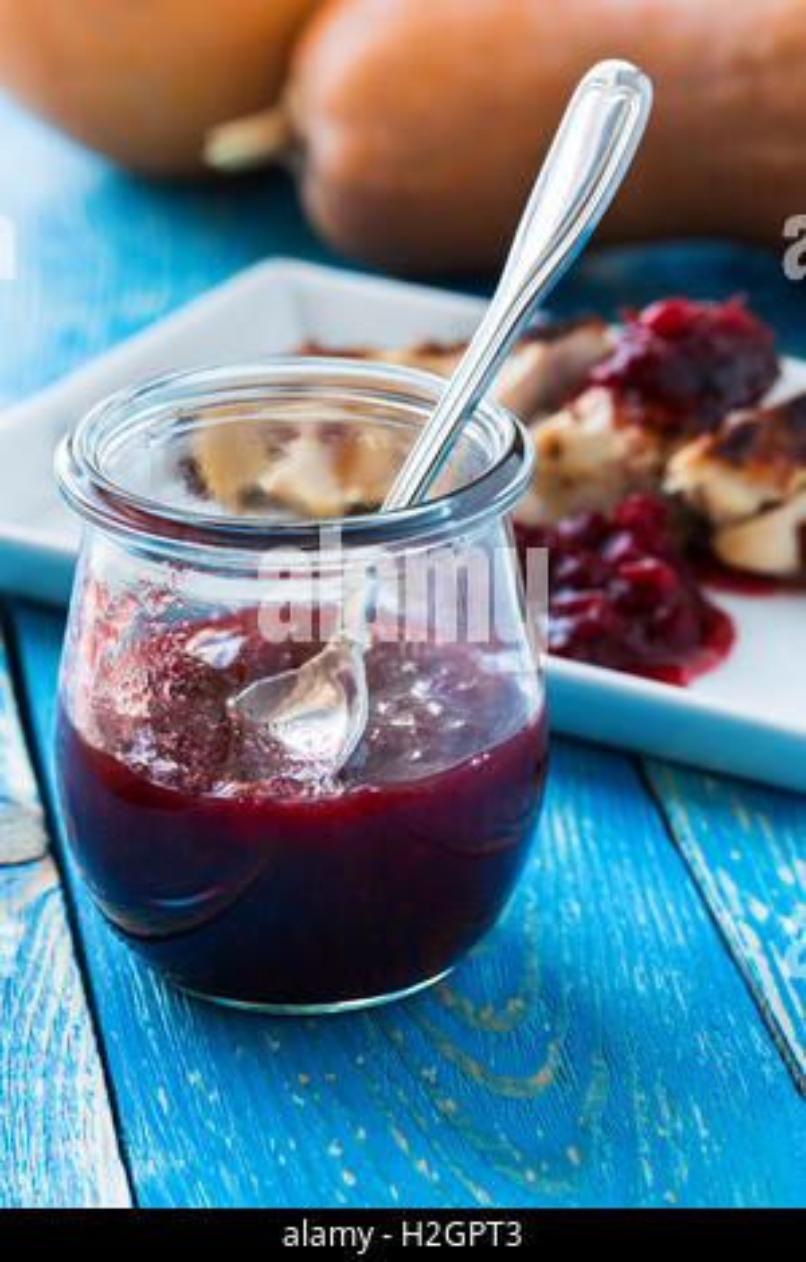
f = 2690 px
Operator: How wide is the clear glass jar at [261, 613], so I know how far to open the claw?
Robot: 7.0 centimetres
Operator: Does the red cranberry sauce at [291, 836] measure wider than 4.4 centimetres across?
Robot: yes
